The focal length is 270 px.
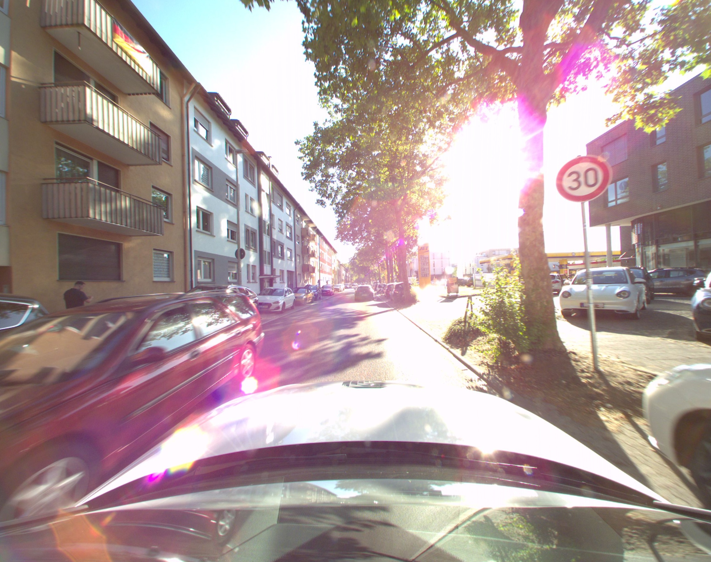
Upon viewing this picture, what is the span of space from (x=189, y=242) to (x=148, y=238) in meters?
2.67

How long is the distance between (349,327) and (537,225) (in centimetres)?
631

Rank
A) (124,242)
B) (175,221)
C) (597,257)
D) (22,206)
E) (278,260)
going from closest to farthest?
(22,206), (124,242), (175,221), (278,260), (597,257)

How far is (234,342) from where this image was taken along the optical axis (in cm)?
384

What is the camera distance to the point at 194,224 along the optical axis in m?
14.7

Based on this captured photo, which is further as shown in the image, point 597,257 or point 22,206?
point 597,257

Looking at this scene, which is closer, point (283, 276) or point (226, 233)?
point (226, 233)

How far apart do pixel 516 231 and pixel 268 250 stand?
23.9m

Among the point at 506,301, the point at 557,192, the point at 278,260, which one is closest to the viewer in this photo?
the point at 557,192

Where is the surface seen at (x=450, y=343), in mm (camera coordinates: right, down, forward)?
(2184, 1527, 6445)

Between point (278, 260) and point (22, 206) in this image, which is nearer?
point (22, 206)

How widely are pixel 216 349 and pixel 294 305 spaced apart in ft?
49.4

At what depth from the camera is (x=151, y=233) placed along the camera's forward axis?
1002 centimetres

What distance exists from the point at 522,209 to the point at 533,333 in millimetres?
2078

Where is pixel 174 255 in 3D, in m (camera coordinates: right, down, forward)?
(-9.12, -1.16, 13.08)

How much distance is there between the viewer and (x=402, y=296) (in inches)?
728

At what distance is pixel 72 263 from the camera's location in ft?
27.9

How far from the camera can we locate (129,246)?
1052 centimetres

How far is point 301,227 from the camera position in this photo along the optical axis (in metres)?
40.5

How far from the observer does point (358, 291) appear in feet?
76.3

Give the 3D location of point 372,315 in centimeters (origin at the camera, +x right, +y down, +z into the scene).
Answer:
(58, 165, 1237)

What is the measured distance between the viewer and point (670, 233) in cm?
1820

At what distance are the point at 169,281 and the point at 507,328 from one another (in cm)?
1407
